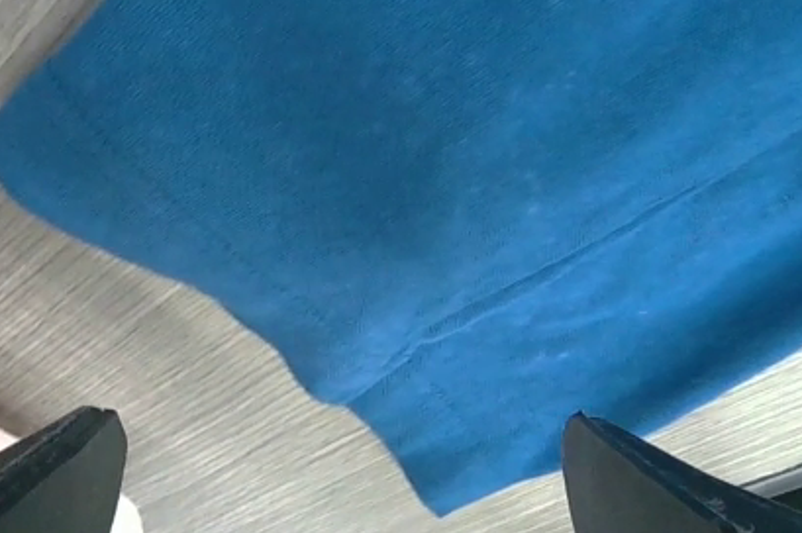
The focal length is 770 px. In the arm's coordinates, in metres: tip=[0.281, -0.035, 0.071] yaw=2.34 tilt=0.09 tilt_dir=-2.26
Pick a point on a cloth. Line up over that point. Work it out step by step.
Cloth: at (528, 140)
Going straight down, the gripper lands at: (344, 277)
Error right in the picture ≈ 0.038 m
Error up in the picture ≈ 0.035 m
Picture right, in the arm's axes = (cos(yaw), sin(yaw)) = (cos(2.34), sin(2.34)) = (-0.696, 0.718)
Picture up, in the arm's axes = (-sin(yaw), cos(yaw)) = (-0.718, -0.696)
Move = error right × picture right + error up × picture up = 0.038 × (-0.696, 0.718) + 0.035 × (-0.718, -0.696) = (-0.052, 0.003) m
Goal = tip + move = (0.281, -0.035) + (-0.052, 0.003) = (0.229, -0.032) m
Length of the move = √((-0.052)² + 0.003²) = 0.052 m
Lined up to begin with (within 0.02 m)? 0.052 ≥ 0.02, so no
